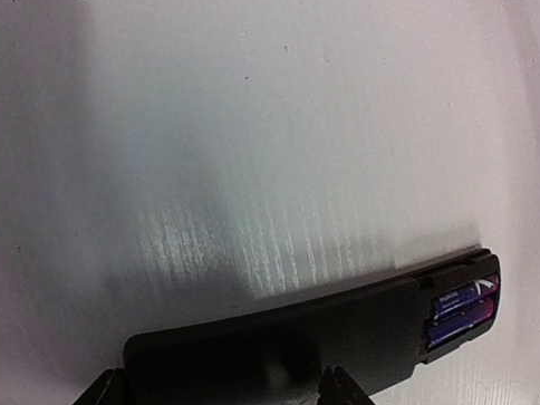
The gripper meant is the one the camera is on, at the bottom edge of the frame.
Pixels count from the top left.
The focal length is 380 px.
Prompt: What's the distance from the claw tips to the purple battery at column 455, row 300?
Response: 9.0cm

